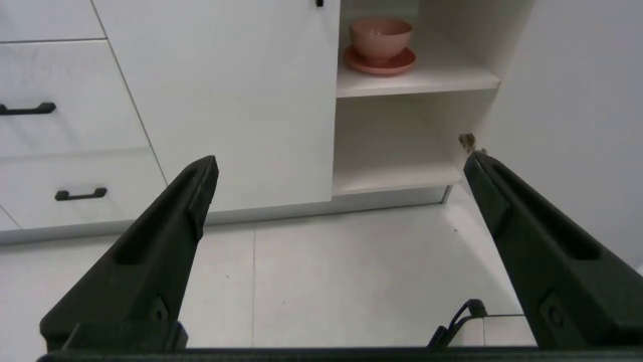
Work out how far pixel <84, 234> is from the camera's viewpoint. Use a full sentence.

The camera sees pixel <84, 234> at a depth of 89.6 centimetres.

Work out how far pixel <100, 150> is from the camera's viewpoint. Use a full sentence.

The camera sees pixel <100, 150> at a depth of 68.4 centimetres.

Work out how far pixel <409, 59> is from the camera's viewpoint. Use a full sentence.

The camera sees pixel <409, 59> at a depth of 76.4 centimetres.

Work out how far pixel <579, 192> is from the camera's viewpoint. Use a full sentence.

The camera sees pixel <579, 192> at a depth of 60.0 centimetres.

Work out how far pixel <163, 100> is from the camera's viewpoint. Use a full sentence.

The camera sees pixel <163, 100> at a depth of 62.5 centimetres.

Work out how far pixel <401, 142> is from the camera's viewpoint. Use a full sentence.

The camera sees pixel <401, 142> at a depth of 101.8 centimetres.

